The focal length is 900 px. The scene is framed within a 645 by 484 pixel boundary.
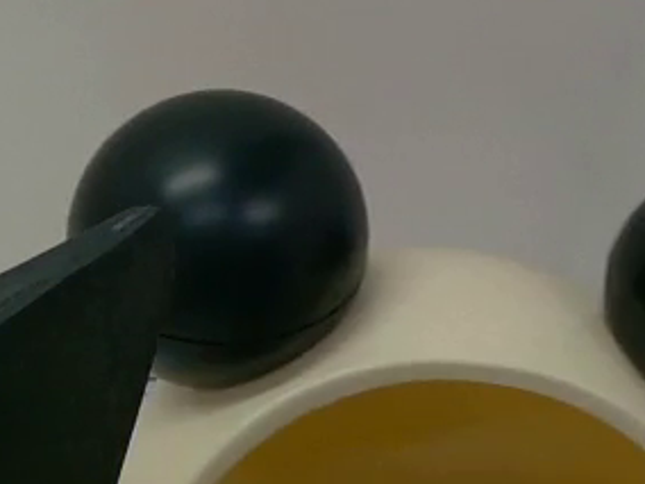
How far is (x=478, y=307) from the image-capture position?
0.24m

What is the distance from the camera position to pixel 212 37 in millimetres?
516

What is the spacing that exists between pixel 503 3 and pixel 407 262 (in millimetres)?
336

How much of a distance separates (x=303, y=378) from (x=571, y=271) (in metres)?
0.51

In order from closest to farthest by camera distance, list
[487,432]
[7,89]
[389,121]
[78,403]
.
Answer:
1. [78,403]
2. [487,432]
3. [7,89]
4. [389,121]

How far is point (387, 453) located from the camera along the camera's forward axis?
0.23 m

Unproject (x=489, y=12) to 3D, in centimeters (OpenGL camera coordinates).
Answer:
(10.3, 14.2, -53.6)

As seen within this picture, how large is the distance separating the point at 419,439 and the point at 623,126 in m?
0.44

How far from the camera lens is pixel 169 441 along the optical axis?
0.23 m

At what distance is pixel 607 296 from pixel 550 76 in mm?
365

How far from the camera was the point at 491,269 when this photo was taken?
9.91 inches

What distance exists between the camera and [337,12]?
1.705 ft

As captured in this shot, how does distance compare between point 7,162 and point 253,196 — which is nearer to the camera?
point 253,196

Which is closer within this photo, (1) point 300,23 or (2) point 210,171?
(2) point 210,171

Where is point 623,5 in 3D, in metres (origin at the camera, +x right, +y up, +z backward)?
(0.195, 0.153, -0.550)

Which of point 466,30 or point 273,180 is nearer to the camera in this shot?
point 273,180

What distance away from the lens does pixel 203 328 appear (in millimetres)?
208

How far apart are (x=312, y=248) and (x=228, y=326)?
25 millimetres

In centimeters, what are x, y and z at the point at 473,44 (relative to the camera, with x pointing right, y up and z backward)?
(9.5, 12.5, -54.9)

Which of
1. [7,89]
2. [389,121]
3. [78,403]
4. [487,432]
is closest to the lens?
[78,403]

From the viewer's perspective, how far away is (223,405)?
8.85 inches

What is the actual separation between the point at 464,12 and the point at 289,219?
0.37 metres

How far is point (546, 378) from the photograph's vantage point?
0.22 meters
